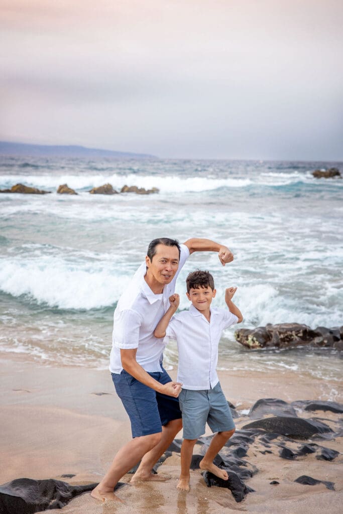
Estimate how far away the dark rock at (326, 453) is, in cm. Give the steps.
Endpoints: (319, 452), (337, 457)
Real span ≈ 15.8 cm
Span in the image = √((337 − 319)² + (457 − 452)²) = 19 px
Focal length ≈ 470 px
Depth = focal length × real span / span in the image = 470 × 15.8 / 19 = 390.8 cm
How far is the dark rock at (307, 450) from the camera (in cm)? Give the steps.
Endpoints: (297, 453), (314, 448)
Real span ≈ 16.2 cm
Span in the image = √((314 − 297)² + (453 − 448)²) = 18 px
Depth = focal length × real span / span in the image = 470 × 16.2 / 18 = 423.0 cm
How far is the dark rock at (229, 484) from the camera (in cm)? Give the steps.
Endpoints: (202, 472), (246, 495)
Real span ≈ 34.9 cm
Span in the image = √((246 − 202)² + (495 − 472)²) = 50 px
Depth = focal length × real span / span in the image = 470 × 34.9 / 50 = 328.1 cm
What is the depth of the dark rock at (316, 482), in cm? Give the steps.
Endpoints: (294, 481), (335, 488)
Real span ≈ 30.2 cm
Span in the image = √((335 − 294)² + (488 − 481)²) = 42 px
Depth = focal length × real span / span in the image = 470 × 30.2 / 42 = 338.0 cm
